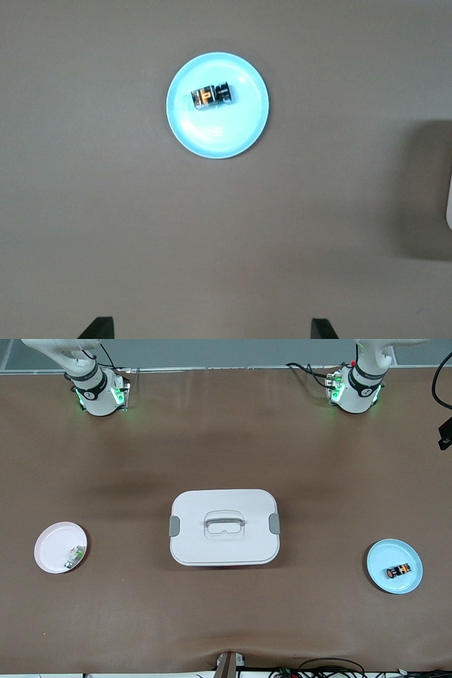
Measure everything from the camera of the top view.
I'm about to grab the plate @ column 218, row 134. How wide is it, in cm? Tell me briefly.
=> My estimate is 18.7 centimetres.
